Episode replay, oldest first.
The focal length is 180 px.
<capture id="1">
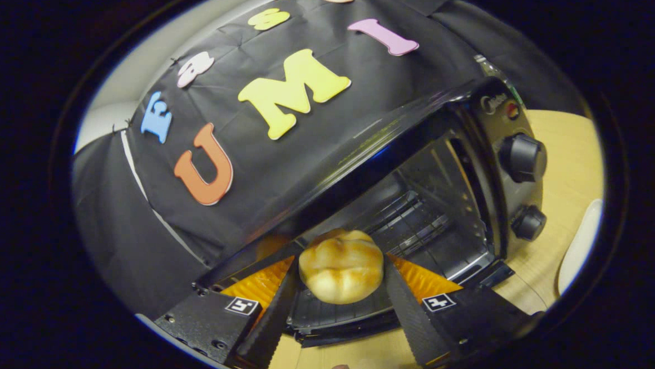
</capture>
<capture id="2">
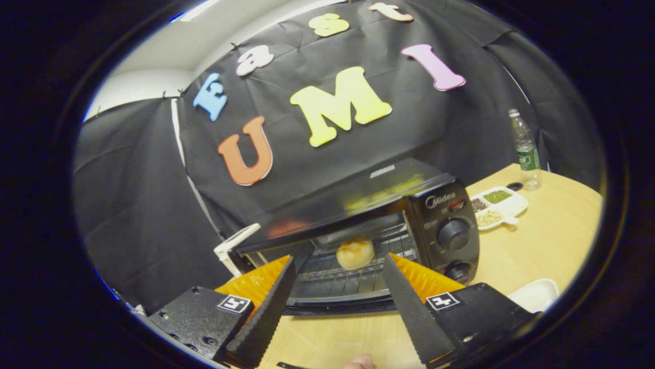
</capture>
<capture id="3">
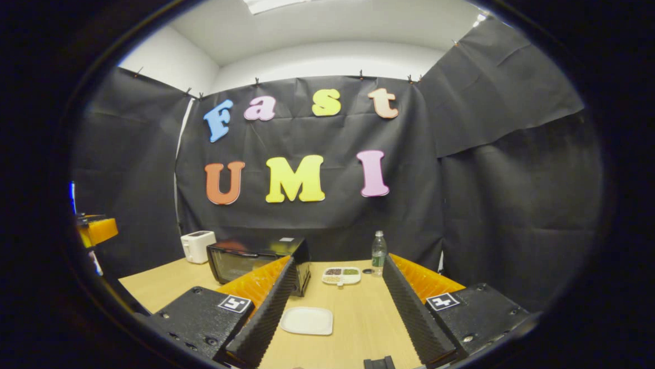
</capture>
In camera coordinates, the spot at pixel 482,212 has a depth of 61.1 cm.
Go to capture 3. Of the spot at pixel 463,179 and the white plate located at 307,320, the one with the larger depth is the spot at pixel 463,179.
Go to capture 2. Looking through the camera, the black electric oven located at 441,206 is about 14.9 cm away.
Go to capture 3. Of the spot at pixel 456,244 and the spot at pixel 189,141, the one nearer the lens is the spot at pixel 456,244.
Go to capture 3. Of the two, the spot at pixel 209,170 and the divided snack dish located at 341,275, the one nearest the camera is the divided snack dish located at 341,275.
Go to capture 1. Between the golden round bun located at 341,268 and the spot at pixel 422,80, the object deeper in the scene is the spot at pixel 422,80.
